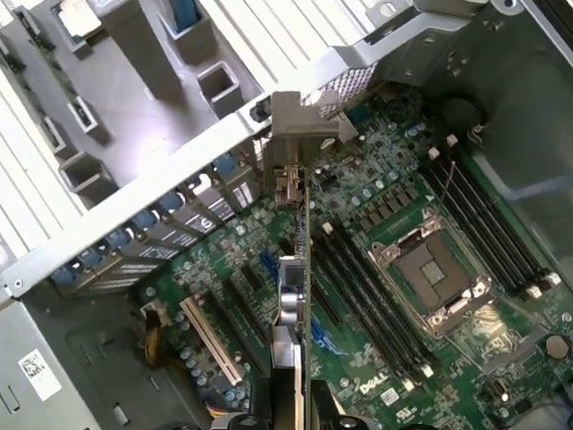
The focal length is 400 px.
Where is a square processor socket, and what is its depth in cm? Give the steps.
Pixel: (430, 269)
Edge pixels: (415, 245), (453, 299)
Span in pixels = sqrt((453 - 415)**2 + (299 - 245)**2) = 66 px
True span ~ 5.7 cm
Depth = focal length * true span / span in pixels = 400 * 5.7 / 66 = 34.5 cm
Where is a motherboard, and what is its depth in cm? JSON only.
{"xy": [446, 323], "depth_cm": 34.1}
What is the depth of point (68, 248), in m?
0.21
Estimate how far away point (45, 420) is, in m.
0.21
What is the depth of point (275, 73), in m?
0.40
